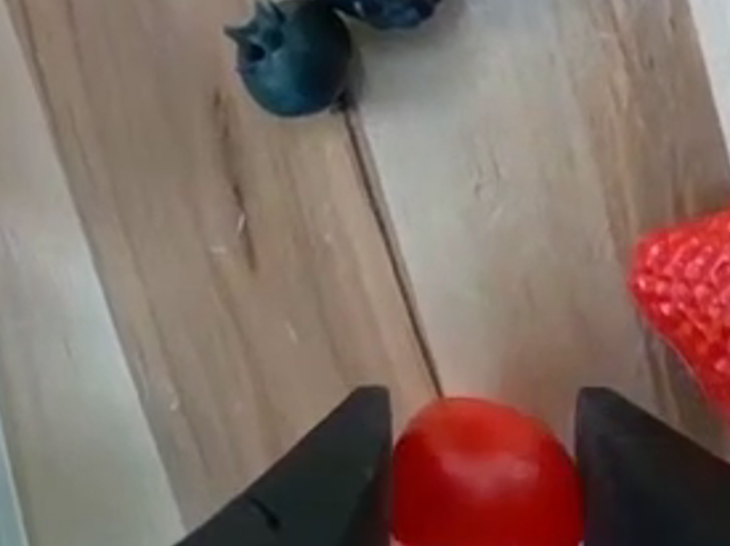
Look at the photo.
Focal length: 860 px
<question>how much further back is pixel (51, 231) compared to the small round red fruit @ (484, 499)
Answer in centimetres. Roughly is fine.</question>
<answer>roughly 3 centimetres</answer>
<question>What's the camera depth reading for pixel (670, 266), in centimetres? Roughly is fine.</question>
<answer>roughly 10 centimetres</answer>
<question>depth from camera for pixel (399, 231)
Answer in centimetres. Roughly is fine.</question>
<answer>roughly 11 centimetres</answer>
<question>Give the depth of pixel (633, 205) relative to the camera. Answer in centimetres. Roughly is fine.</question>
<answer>roughly 11 centimetres</answer>
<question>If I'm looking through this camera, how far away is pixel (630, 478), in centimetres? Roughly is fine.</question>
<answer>roughly 8 centimetres</answer>
